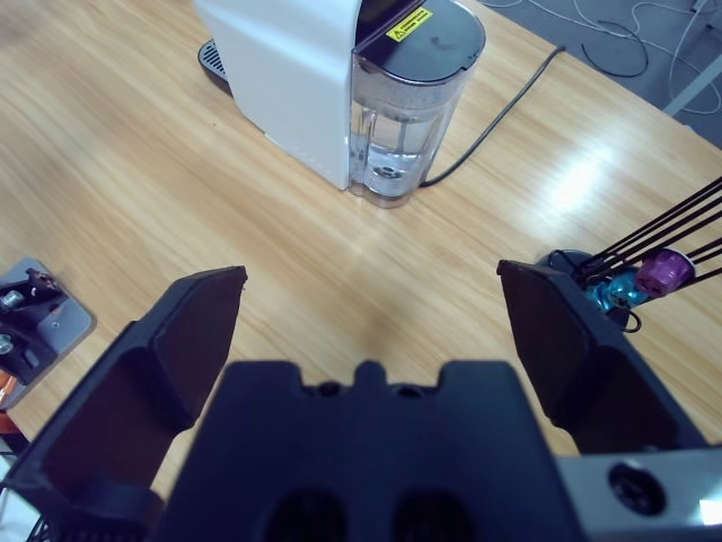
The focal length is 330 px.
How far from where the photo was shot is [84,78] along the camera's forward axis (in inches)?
16.58

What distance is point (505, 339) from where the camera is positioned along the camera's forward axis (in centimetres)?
35.1

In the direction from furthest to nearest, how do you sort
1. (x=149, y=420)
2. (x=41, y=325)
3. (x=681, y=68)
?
(x=681, y=68)
(x=41, y=325)
(x=149, y=420)

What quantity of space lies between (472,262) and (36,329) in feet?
1.445

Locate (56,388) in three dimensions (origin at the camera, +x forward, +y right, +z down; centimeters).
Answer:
(29.9, -28.6, 9.4)

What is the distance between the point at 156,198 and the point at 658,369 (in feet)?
1.892

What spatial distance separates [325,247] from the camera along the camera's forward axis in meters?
0.369

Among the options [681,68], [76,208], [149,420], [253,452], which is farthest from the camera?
[681,68]

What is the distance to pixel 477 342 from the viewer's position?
347 millimetres

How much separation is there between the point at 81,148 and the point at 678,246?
727mm

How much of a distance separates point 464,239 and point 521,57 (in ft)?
1.078

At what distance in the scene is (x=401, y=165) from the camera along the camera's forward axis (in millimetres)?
327

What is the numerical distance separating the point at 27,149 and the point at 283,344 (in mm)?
391

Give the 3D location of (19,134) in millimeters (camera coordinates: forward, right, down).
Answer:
(386, -424, -183)

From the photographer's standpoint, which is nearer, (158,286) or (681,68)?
(158,286)

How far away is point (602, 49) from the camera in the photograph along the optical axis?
5.504 ft

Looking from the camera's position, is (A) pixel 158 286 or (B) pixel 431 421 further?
(A) pixel 158 286

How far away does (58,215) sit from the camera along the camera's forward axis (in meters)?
0.357

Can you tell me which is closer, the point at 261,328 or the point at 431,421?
the point at 431,421

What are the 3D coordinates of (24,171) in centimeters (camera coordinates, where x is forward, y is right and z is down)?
(37.1, -39.8, -13.3)

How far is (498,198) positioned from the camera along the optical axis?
0.409 m

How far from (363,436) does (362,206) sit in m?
0.359

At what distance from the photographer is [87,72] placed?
42.4 centimetres
